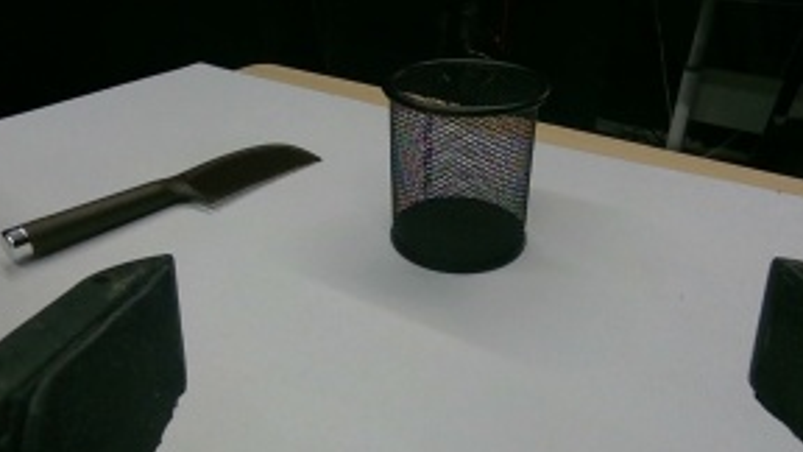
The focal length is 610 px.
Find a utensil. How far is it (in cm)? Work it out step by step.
Location: (249, 166)
Opposite edges: (8, 251), (304, 151)
Size in pixels = √((304 - 8)² + (251 - 151)²) = 312 px
Actual size ≈ 21.3 cm
Depth = focal length × actual size / size in pixels = 610 × 21.3 / 312 = 41.6 cm
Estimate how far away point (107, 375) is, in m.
0.07
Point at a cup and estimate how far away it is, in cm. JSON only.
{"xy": [444, 166], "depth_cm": 31.2}
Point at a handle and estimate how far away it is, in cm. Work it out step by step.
Location: (48, 232)
Opposite edges: (7, 248), (177, 193)
Size in pixels = √((177 - 7)² + (248 - 193)²) = 179 px
Actual size ≈ 10.3 cm
Depth = focal length × actual size / size in pixels = 610 × 10.3 / 179 = 35.1 cm
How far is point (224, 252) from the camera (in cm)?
36.3
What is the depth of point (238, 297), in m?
0.33
